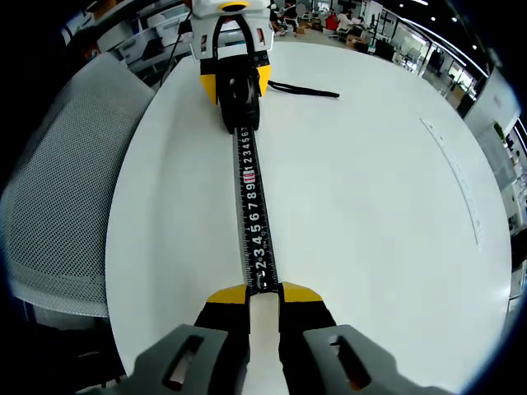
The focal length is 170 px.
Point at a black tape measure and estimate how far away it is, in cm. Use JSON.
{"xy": [258, 255], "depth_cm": 12.8}
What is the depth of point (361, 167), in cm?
17.6
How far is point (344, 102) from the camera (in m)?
0.230
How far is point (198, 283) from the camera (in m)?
0.131
